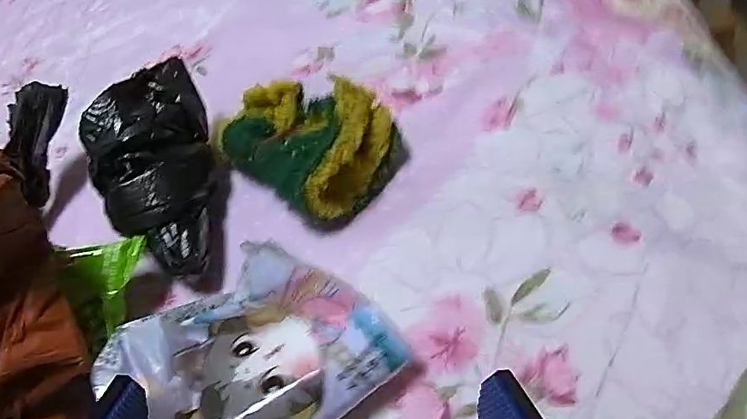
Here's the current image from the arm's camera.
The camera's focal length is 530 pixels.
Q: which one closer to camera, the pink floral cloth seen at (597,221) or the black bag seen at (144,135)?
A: the pink floral cloth
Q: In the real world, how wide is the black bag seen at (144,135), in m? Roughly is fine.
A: 0.05 meters
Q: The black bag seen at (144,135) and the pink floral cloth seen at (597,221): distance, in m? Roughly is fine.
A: 0.15 meters
